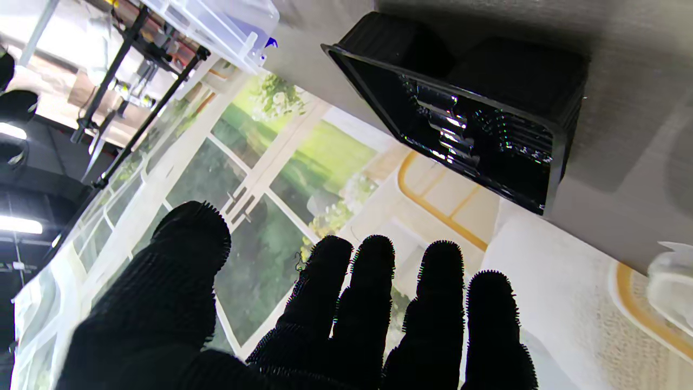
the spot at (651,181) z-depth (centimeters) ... 16.0
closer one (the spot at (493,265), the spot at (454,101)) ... spot at (454,101)
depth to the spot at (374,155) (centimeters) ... 48.7
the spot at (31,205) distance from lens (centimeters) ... 254.8
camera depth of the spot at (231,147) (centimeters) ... 66.5
